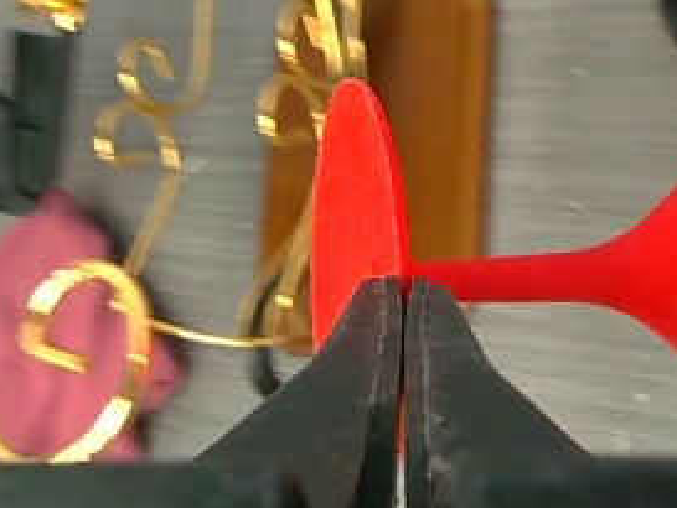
**Which has the larger distance to the camera, the surface at x=85, y=167 or the surface at x=427, y=189?**
surface at x=85, y=167

**How far away from the viewer does the surface at x=159, y=360 sit? Answer in mm.**
563

**At what distance from the camera does the surface at x=298, y=172 appear? Answer in mm.**
528

**please estimate depth for the surface at x=556, y=363
Answer in mm.**
443

**Tell me the distance from the viewpoint to the surface at x=571, y=38. Answer in mm.**
457

**What distance is the surface at x=425, y=251 from the camera at? Answer in mm.**
474

